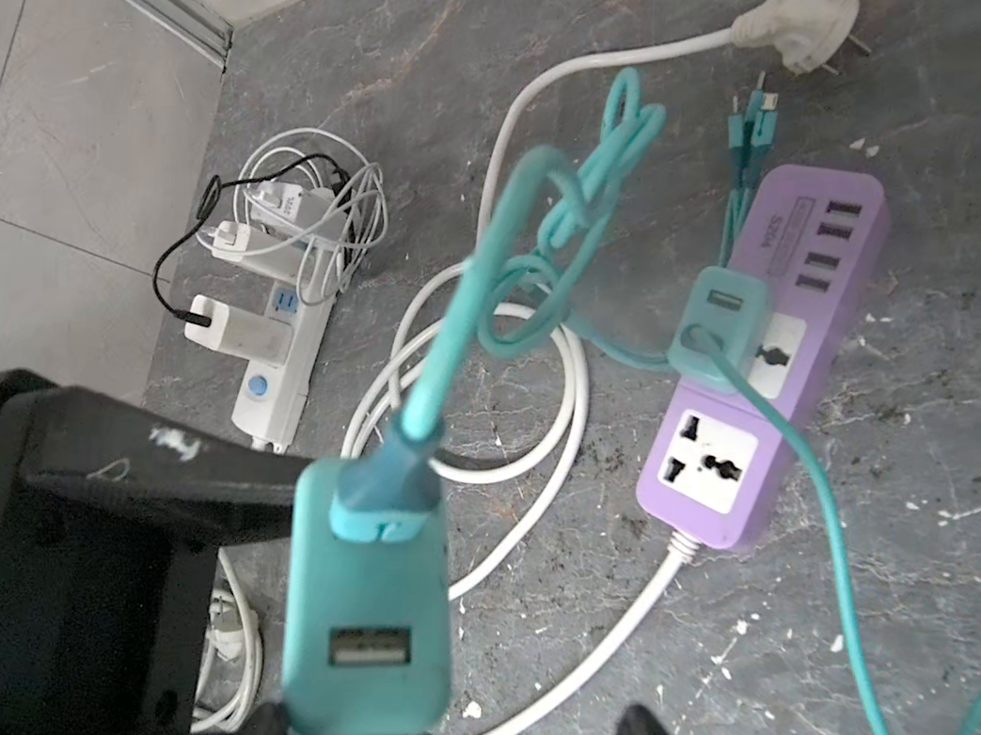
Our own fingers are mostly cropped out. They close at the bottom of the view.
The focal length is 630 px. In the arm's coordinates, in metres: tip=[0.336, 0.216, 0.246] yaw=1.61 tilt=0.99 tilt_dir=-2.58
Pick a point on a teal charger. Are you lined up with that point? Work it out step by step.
Teal charger: pixel (364, 672)
Going straight down, the gripper lands at: (778, 644)
Offset right in the picture ≈ -0.011 m
Offset up in the picture ≈ 0.006 m (measured parallel to the ground, though from here the point appears below the landing spot)
Picture right, in the arm's axes = (cos(yaw), sin(yaw)) = (cos(1.61), sin(1.61)) = (-0.039, 0.999)
Picture up, in the arm's axes = (-sin(yaw), cos(yaw)) = (-0.999, -0.039)
Move = offset right × picture right + offset up × picture up = -0.011 × (-0.039, 0.999) + 0.006 × (-0.999, -0.039) = (-0.006, -0.011) m
Target = tip + move = (0.336, 0.216) + (-0.006, -0.011) = (0.330, 0.205) m
Distance to move = √((-0.006)² + (-0.011)²) = 0.013 m
Lined up (within 0.02 m)? 0.013 < 0.02, so yes
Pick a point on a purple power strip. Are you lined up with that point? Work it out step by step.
Purple power strip: pixel (815, 230)
Going straight down, the gripper lands at: (778, 644)
Offset right in the picture ≈ 0.048 m
Offset up in the picture ≈ 0.155 m
Picture right, in the arm's axes = (cos(yaw), sin(yaw)) = (cos(1.61), sin(1.61)) = (-0.039, 0.999)
Picture up, in the arm's axes = (-sin(yaw), cos(yaw)) = (-0.999, -0.039)
Move = offset right × picture right + offset up × picture up = 0.048 × (-0.039, 0.999) + 0.155 × (-0.999, -0.039) = (-0.157, 0.042) m
Target = tip + move = (0.336, 0.216) + (-0.157, 0.042) = (0.179, 0.258) m
Distance to move = √((-0.157)² + 0.042²) = 0.163 m
Lined up (within 0.02 m)? 0.163 ≥ 0.02, so no
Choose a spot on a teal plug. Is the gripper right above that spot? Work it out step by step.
Teal plug: pixel (728, 304)
Going straight down, the gripper lands at: (778, 644)
Offset right in the picture ≈ 0.018 m (measured parallel to the ground, though from here the point appears left of the landing spot)
Offset up in the picture ≈ 0.115 m
Picture right, in the arm's axes = (cos(yaw), sin(yaw)) = (cos(1.61), sin(1.61)) = (-0.039, 0.999)
Picture up, in the arm's axes = (-sin(yaw), cos(yaw)) = (-0.999, -0.039)
Move = offset right × picture right + offset up × picture up = 0.018 × (-0.039, 0.999) + 0.115 × (-0.999, -0.039) = (-0.116, 0.013) m
Target = tip + move = (0.336, 0.216) + (-0.116, 0.013) = (0.220, 0.229) m
Distance to move = √((-0.116)² + 0.013²) = 0.117 m
Lined up (within 0.02 m)? 0.117 ≥ 0.02, so no
